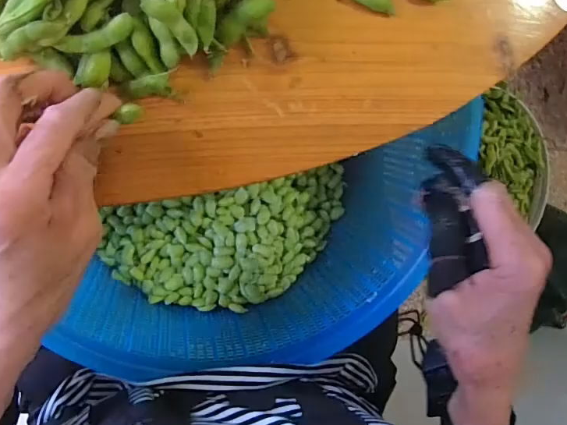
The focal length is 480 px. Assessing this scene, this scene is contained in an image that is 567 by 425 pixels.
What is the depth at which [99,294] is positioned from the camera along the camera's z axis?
1.160 ft

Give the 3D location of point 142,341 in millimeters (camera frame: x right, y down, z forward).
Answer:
(-101, 96, 334)

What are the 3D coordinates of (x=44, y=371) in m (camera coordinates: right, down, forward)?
(-0.206, 0.146, 0.371)

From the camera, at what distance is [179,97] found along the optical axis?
0.819 feet

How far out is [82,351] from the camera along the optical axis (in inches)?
11.87

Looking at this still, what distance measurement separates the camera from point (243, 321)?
38.0 cm

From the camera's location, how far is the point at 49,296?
201 millimetres

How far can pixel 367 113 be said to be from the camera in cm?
27.0

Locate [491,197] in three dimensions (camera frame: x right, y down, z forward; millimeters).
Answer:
(115, -7, 244)

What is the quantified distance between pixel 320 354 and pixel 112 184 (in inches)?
7.50

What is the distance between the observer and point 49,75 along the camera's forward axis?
0.659 ft

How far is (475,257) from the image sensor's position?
0.820ft

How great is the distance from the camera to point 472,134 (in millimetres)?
345
